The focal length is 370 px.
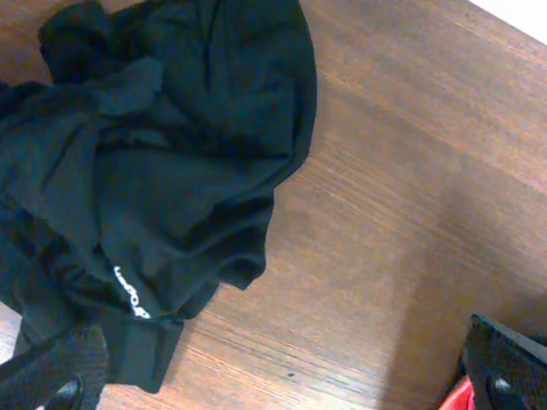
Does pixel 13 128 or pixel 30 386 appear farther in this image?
pixel 13 128

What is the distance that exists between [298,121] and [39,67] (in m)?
0.236

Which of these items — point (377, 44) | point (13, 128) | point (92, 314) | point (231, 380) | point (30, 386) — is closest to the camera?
point (30, 386)

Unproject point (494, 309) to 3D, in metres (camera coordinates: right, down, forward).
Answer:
(0.221, 0.105, 0.359)

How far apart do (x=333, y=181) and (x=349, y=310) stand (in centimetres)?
12.3

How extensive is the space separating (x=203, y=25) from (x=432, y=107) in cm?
23.3

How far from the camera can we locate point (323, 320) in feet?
1.130

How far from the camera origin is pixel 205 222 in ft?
0.943

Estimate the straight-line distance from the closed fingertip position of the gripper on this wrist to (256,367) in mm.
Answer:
268

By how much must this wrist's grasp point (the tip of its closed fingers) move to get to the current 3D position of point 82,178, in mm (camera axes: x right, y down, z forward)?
(-122, -51, 141)

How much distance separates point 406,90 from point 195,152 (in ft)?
0.724

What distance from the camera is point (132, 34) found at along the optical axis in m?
0.326

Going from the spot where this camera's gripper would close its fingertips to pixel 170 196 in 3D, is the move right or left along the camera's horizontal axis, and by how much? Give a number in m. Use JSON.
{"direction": "left", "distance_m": 0.075}

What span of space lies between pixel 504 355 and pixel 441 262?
1.001ft

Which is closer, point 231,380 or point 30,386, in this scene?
point 30,386

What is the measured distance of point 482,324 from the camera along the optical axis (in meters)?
0.086

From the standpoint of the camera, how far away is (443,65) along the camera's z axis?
0.369 metres

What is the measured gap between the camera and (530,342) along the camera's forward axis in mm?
74

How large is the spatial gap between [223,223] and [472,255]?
24.9 centimetres

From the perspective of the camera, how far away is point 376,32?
0.365 meters

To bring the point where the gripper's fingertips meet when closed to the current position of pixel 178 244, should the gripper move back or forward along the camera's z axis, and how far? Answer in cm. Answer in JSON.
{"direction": "forward", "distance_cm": 16.9}

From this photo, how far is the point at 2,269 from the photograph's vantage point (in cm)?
31.1

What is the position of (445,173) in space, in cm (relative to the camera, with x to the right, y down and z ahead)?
(17.2, -3.1, 36.3)

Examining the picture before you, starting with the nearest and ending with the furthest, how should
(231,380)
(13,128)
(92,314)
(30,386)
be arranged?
(30,386), (13,128), (92,314), (231,380)

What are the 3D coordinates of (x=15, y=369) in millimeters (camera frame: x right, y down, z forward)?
(-47, 30, 69)

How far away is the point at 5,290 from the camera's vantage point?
0.312 meters

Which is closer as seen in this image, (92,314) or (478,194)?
(92,314)
